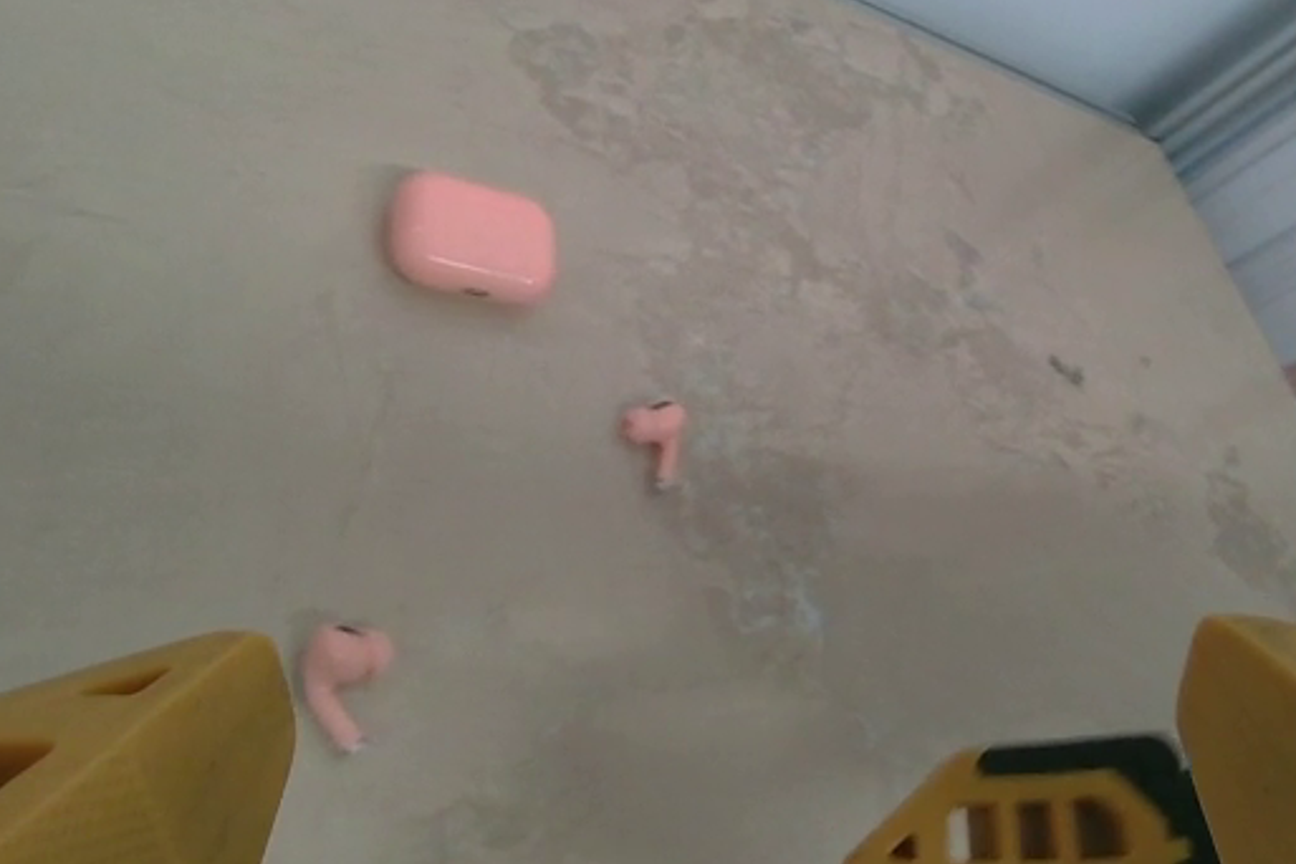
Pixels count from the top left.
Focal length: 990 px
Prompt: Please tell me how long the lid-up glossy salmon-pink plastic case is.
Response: It's about 59 mm long.

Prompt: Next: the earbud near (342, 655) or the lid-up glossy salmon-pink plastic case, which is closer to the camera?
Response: The earbud, it seems.

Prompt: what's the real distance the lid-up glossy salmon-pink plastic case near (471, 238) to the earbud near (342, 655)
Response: Around 144 mm.

